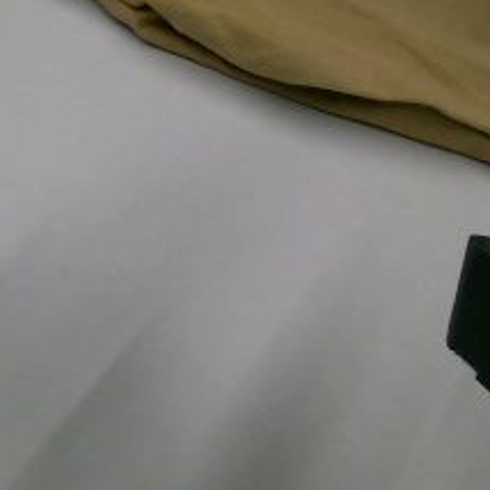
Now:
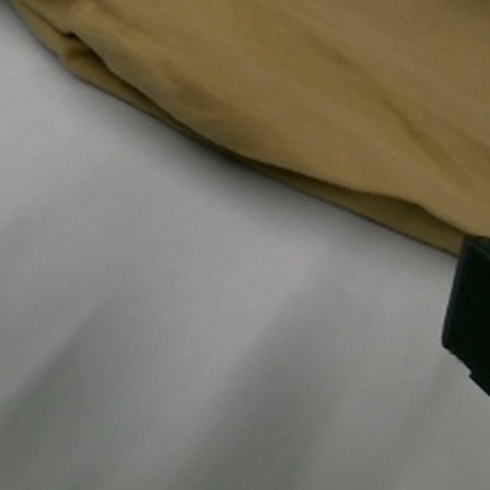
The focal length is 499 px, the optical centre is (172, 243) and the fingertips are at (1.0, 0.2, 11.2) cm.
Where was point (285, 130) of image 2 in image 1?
[321, 59]
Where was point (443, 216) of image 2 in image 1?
[454, 115]
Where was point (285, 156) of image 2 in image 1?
[322, 79]
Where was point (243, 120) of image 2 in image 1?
[287, 53]
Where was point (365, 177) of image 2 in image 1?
[388, 90]
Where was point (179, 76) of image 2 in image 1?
[233, 25]
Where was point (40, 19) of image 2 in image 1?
out of view
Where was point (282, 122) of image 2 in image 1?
[319, 54]
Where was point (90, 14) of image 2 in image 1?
out of view
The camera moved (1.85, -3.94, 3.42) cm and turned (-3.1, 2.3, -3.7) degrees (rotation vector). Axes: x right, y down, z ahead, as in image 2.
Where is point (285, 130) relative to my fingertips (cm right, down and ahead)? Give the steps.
Same point in image 1: (321, 59)
Lens distortion: small
With the camera's turn undone = (321, 59) rotated by (3.1, -2.3, 3.7) degrees = (315, 40)
Parallax in y = 40 - 130 = -90 px
Pixels from centre = 40 - 243 = -203 px
Depth = (focal length * move down - pixels from centre * move ahead) / parallax = (499 * (-3.94) - (-203) * 3.42) / (-90) = (-1966.06 - (-694.26)) / (-90) = -1271.8 / (-90) = 14.1 cm
Right of the camera = (x - centre x) * depth / focal length = (285 - 172) * 14.1 / 499 = 3.2 cm
Down from the camera = (y - centre y) * depth / focal length = (130 - 243) * 14.1 / 499 = -3.2 cm
From the fingertips = (right, down, depth) - fingertips = (3.2, -3.2, 14.1) - (1.0, 0.2, 11.2) = (2.2, -3.4, 2.9) cm
Is that point where the fingertips would close? no
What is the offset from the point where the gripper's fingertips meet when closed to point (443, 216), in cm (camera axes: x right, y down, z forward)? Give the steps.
Same point in image 1: (454, 115)
Lens distortion: small
With the camera's turn undone = (454, 115) rotated by (3.1, -2.3, 3.7) degrees = (440, 107)
Parallax in y = 107 - 216 = -109 px
Pixels from centre = 107 - 243 = -136 px
Depth = (focal length * move down - pixels from centre * move ahead) / parallax = (499 * (-3.94) - (-136) * 3.42) / (-109) = (-1966.06 - (-465.12)) / (-109) = -1500.94 / (-109) = 13.8 cm
Right of the camera = (x - centre x) * depth / focal length = (443 - 172) * 13.8 / 499 = 7.5 cm
Down from the camera = (y - centre y) * depth / focal length = (216 - 243) * 13.8 / 499 = -0.7 cm
From the fingertips = (right, down, depth) - fingertips = (7.5, -0.7, 13.8) - (1.0, 0.2, 11.2) = (6.5, -0.9, 2.6) cm
Is that point where the fingertips would close? no
